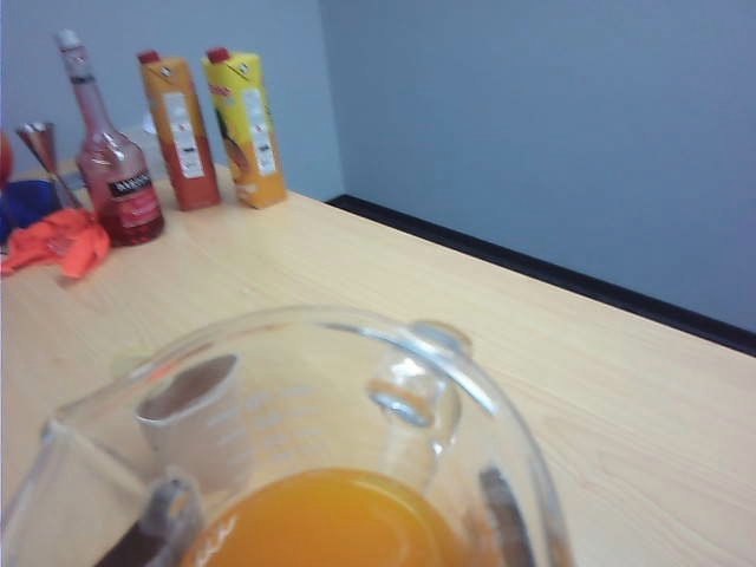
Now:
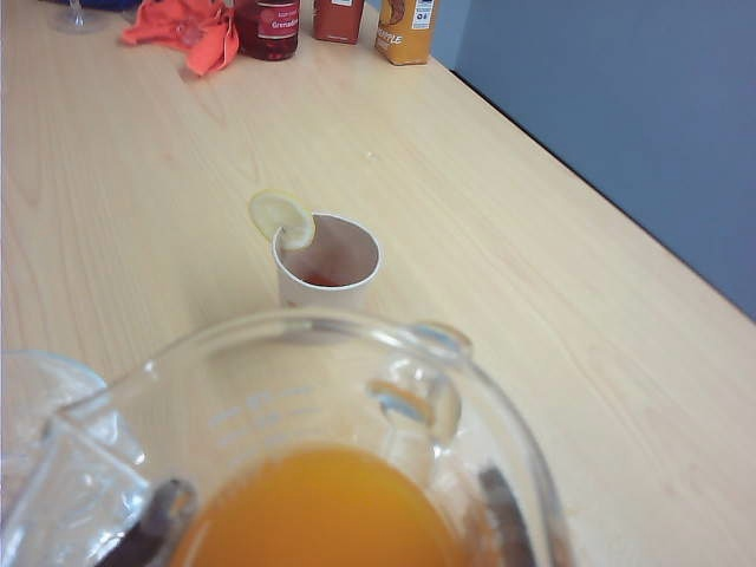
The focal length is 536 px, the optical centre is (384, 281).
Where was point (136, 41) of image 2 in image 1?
[12, 269]
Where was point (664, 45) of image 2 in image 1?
[502, 113]
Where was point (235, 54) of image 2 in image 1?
[108, 249]
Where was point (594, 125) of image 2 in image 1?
[477, 195]
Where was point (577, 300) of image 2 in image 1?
[461, 349]
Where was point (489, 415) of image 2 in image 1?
[402, 482]
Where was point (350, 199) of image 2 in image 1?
[236, 335]
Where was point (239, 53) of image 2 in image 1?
[112, 247]
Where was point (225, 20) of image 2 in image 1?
[90, 224]
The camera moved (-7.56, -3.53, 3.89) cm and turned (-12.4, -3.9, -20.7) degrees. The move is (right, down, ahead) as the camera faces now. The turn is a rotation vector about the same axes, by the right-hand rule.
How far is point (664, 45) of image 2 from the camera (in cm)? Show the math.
In image 1: (502, 113)
Lens distortion: small
Corrected for the turn = (502, 113) rotated by (12.4, 3.9, 20.7) degrees = (633, 39)
Parallax in x = 633 - 664 = -31 px
Pixels from centre = 633 - 384 = 249 px
Depth = (focal length × move right - pixels from centre × move ahead) / parallax = (536 × (-7.56) - 249 × 3.89) / (-31) = (-4052.16 - 968.61) / (-31) = -5020.77 / (-31) = 162.0 cm
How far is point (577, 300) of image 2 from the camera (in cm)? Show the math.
In image 1: (461, 349)
Lens distortion: small
Corrected for the turn = (461, 349) rotated by (12.4, 3.9, 20.7) degrees = (489, 265)
Parallax in x = 489 - 577 = -88 px
Pixels from centre = 489 - 384 = 105 px
Depth = (focal length × move right - pixels from centre × move ahead) / parallax = (536 × (-7.56) - 105 × 3.89) / (-88) = (-4052.16 - 408.45) / (-88) = -4460.61 / (-88) = 50.7 cm
